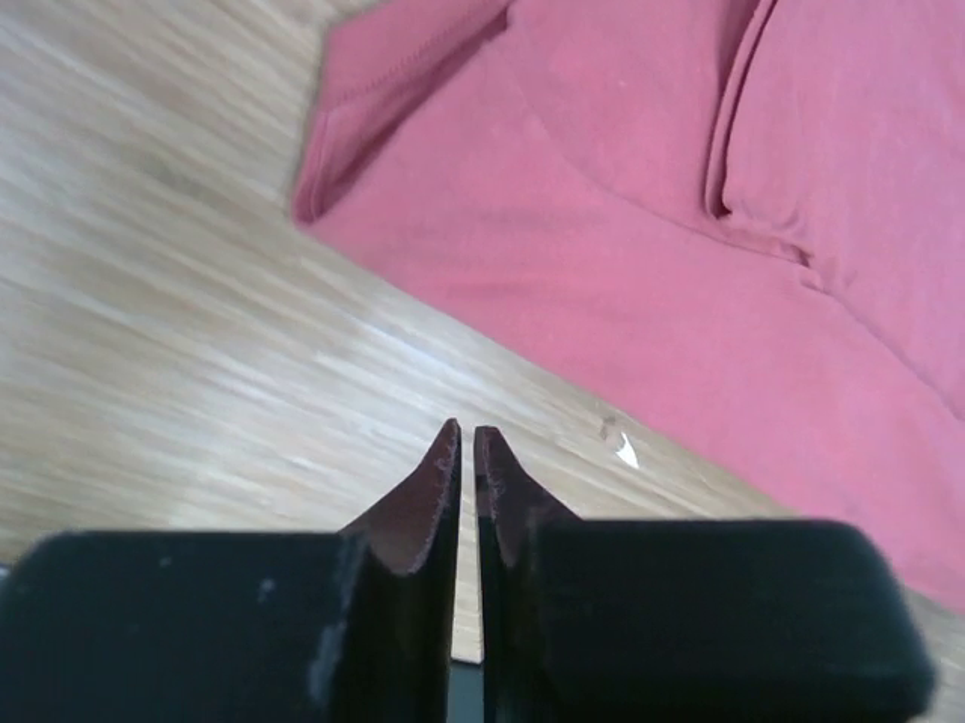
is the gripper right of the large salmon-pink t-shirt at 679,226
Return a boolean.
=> False
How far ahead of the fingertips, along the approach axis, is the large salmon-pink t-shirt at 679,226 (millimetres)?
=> 149 mm.
